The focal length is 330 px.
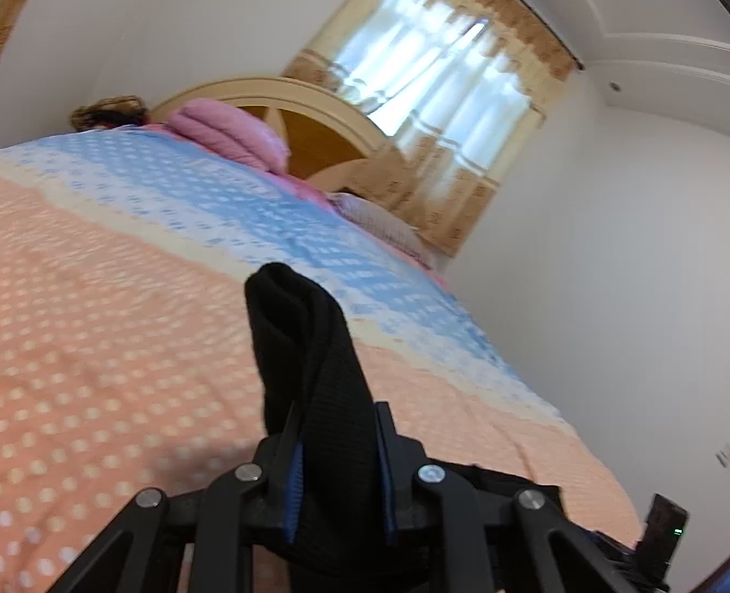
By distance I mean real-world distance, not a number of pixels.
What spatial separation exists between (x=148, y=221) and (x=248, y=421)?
0.367m

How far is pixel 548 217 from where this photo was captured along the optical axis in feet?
6.961

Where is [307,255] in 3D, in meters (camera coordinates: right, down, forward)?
(-0.127, -0.093, 0.731)

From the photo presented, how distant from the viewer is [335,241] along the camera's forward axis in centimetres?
101.4

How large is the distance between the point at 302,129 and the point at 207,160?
81.3 cm

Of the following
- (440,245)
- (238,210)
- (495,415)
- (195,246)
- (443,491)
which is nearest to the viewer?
(443,491)

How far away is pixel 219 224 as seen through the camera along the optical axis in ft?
1.853

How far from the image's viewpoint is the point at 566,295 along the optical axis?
1775mm

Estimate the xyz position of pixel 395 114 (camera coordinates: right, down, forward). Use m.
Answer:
(0.193, -1.072, 1.741)

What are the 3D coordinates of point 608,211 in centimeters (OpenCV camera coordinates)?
(156.9, -58.2, 166.7)

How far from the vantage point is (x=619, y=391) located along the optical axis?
1.224 m

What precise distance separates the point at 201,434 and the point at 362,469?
189 millimetres

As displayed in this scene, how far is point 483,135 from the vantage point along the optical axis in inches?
73.43

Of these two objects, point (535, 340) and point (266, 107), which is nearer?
point (266, 107)

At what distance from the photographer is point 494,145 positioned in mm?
1916

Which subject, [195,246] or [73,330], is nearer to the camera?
[73,330]

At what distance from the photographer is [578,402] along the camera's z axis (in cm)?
141.3

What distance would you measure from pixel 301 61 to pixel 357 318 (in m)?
1.663

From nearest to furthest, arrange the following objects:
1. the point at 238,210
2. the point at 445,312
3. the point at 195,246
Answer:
the point at 195,246 → the point at 238,210 → the point at 445,312

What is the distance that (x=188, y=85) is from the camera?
1407mm

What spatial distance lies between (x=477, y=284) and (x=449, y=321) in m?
1.490

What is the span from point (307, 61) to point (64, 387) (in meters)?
1.934

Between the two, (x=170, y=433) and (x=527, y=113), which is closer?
(x=170, y=433)
